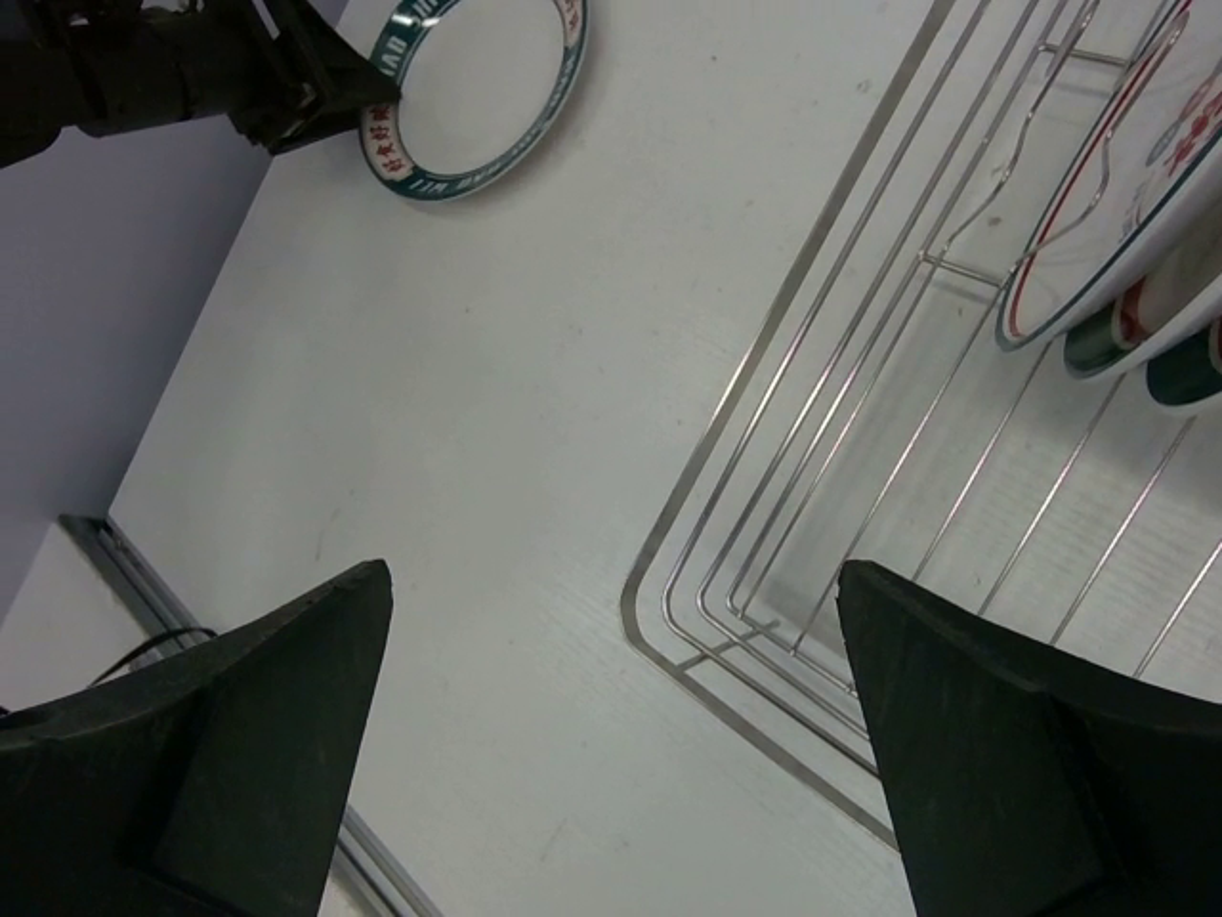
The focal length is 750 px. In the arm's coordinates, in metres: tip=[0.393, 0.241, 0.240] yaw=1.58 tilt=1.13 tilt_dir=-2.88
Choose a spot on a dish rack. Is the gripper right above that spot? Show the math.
Dish rack: pixel (875, 430)
Where the gripper would land: (853, 609)
Gap right in the picture: about 0.018 m
Gap up in the picture: about 0.086 m
Picture right, in the arm's axes = (cos(yaw), sin(yaw)) = (cos(1.58), sin(1.58)) = (-0.009, 1.000)
Picture up, in the arm's axes = (-sin(yaw), cos(yaw)) = (-1.000, -0.009)
Move = gap right * picture right + gap up * picture up = 0.018 * (-0.009, 1.000) + 0.086 * (-1.000, -0.009) = (-0.086, 0.017) m
New position = tip + move = (0.393, 0.241) + (-0.086, 0.017) = (0.307, 0.258) m
Distance to move = sqrt((-0.086)^2 + 0.017^2) = 0.088 m
Lined up (within 0.02 m)? 0.088 >= 0.02, so no
